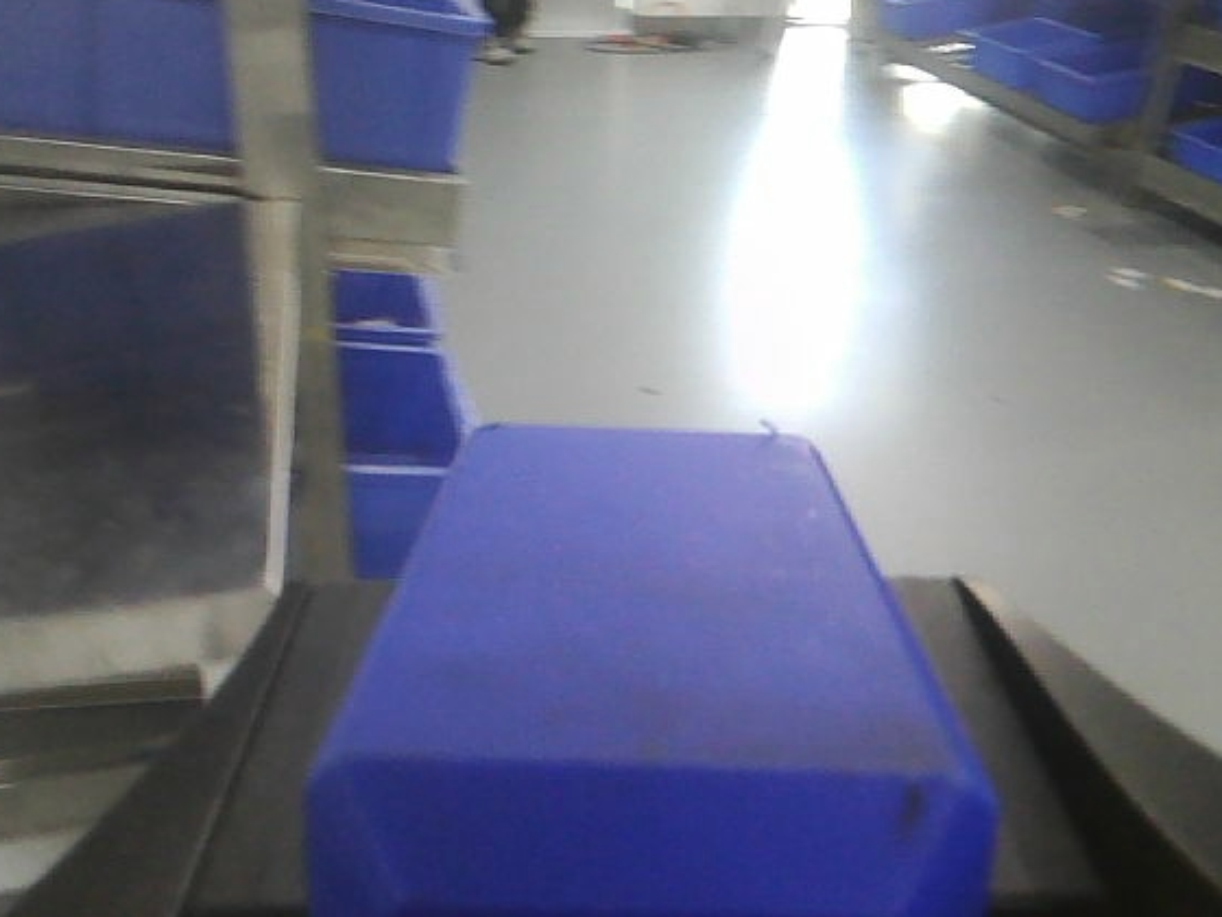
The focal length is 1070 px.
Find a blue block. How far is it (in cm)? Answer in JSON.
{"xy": [644, 695], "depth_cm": 7.4}
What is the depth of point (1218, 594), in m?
2.183
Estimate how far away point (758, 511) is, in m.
0.102
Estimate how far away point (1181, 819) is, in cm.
7.2
